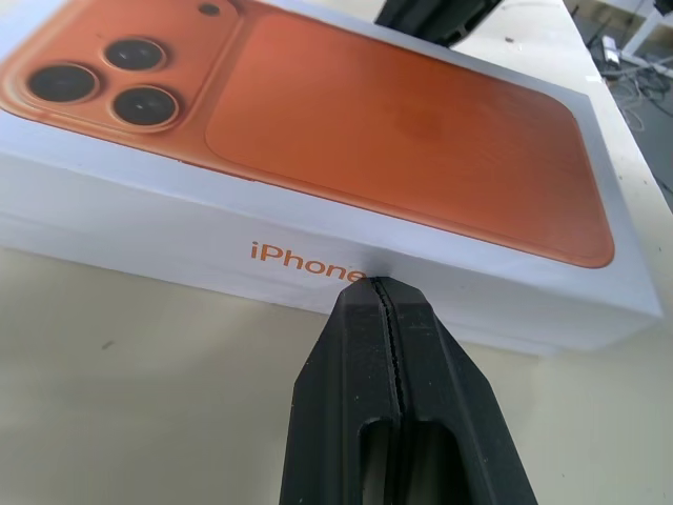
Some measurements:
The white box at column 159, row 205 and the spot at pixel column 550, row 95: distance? 0.133 m
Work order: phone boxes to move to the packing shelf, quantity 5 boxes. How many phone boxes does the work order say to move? 5 boxes
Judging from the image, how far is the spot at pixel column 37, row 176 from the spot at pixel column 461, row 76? 0.120 m
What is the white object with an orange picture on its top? An iPhone box
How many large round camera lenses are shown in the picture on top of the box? Three
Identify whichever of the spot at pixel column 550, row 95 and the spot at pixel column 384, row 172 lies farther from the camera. the spot at pixel column 550, row 95
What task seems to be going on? A gripper seems to be pushing or reaching for a box on a table.
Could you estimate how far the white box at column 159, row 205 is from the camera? 0.085 m
